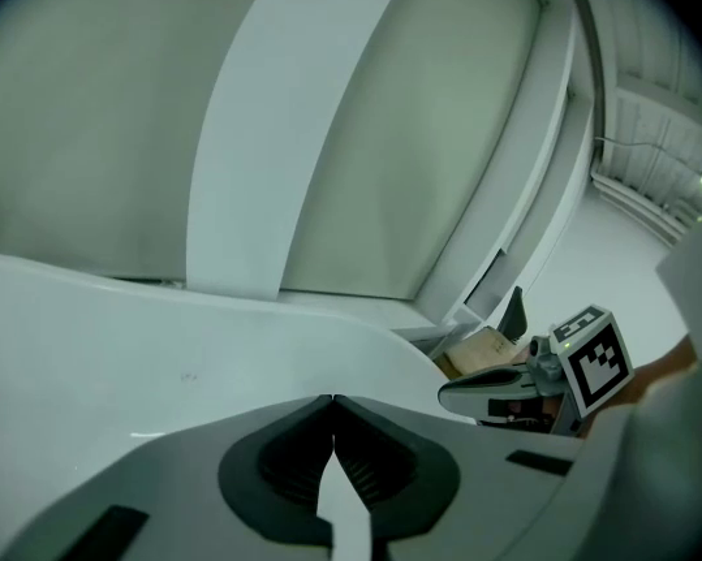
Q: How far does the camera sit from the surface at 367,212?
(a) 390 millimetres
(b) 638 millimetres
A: (b)
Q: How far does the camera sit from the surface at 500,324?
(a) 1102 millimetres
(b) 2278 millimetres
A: (a)
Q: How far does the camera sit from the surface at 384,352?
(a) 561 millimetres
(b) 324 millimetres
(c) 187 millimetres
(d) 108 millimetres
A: (a)
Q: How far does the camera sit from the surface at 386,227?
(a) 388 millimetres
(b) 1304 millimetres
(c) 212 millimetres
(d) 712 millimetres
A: (d)
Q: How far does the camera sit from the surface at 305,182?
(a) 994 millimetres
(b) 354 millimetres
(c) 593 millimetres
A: (b)
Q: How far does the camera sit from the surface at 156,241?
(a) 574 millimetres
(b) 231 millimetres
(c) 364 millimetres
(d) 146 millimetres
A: (c)
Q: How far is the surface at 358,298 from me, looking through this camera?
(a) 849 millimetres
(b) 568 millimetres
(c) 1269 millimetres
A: (a)
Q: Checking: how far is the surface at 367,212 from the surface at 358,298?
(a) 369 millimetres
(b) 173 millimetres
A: (a)
